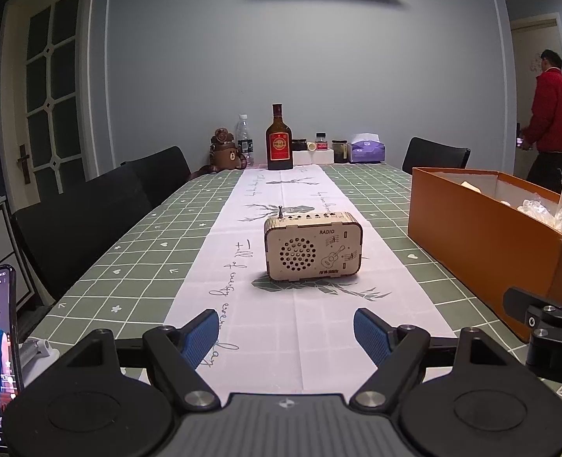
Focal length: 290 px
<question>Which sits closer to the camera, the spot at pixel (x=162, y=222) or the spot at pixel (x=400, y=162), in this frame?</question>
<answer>The spot at pixel (x=162, y=222).</answer>
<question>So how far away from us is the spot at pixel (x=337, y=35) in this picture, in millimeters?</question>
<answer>1066 mm.</answer>
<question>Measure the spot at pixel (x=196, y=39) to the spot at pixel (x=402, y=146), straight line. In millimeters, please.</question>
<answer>1051 mm.</answer>
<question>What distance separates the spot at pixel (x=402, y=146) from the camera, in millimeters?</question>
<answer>1242 mm.</answer>
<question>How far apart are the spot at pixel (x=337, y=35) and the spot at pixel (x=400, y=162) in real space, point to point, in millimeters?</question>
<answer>654 mm.</answer>
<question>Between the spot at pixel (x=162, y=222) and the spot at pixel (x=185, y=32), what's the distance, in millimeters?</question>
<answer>986 mm.</answer>
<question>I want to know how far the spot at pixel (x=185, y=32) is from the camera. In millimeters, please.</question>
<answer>1034 mm.</answer>
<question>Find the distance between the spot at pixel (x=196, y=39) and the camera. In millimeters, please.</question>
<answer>1050 mm.</answer>
